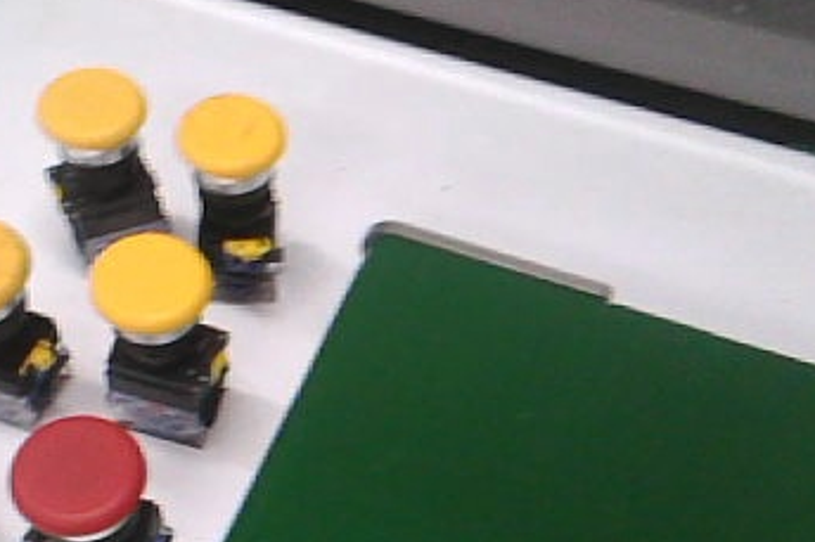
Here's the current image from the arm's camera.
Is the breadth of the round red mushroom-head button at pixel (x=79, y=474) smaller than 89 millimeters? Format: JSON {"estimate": true}
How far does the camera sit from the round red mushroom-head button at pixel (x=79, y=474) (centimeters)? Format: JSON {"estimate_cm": 31.9}
